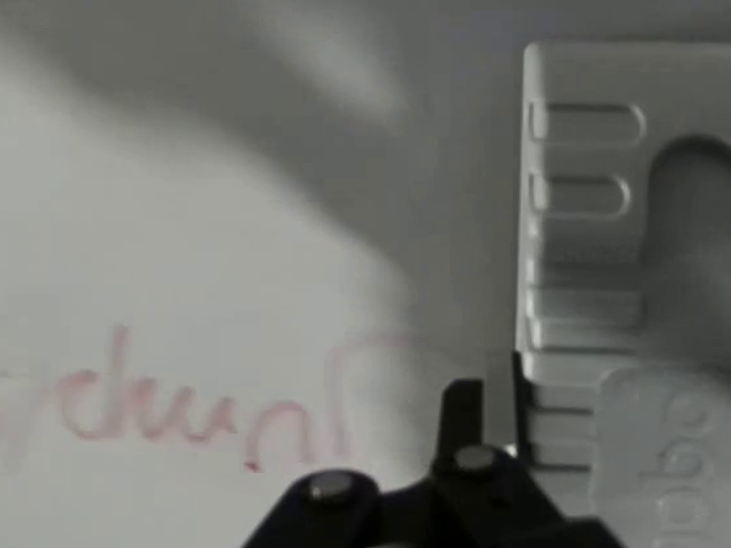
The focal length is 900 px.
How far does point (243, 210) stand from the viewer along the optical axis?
204mm

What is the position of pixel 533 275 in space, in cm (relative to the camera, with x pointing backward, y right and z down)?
(-14.5, 2.8, 0.0)

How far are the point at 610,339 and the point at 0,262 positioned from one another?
0.462 feet

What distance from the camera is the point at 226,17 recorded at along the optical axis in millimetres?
189

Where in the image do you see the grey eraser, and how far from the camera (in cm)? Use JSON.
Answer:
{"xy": [696, 309], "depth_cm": 14.1}

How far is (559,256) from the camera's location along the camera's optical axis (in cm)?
14.3

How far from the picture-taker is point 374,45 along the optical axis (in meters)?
0.188

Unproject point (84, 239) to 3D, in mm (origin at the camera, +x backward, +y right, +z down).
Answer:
(-211, -61, -7)

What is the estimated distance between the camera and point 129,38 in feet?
0.633

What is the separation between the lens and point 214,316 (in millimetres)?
215

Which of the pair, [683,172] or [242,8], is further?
[242,8]

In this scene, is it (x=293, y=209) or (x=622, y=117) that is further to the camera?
(x=293, y=209)

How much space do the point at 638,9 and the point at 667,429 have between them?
0.287ft

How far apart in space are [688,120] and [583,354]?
0.041 metres

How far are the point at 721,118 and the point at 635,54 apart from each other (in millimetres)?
17

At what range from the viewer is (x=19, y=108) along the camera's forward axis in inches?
7.92

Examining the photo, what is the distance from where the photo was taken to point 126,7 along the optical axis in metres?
0.191
